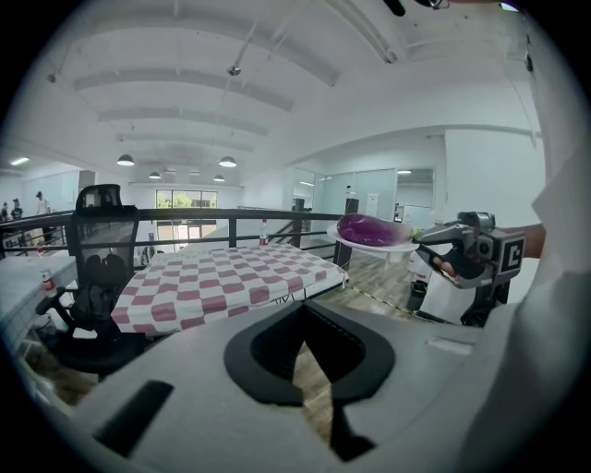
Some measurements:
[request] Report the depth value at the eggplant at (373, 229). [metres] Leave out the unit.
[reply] 0.19
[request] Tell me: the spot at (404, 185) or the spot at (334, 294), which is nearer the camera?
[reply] spot at (334, 294)
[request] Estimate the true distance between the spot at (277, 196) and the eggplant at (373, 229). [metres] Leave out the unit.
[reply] 4.31
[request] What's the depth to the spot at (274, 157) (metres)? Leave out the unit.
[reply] 3.84
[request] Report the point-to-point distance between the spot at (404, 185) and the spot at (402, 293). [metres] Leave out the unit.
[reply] 5.26
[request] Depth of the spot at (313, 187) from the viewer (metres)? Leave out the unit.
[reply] 4.94
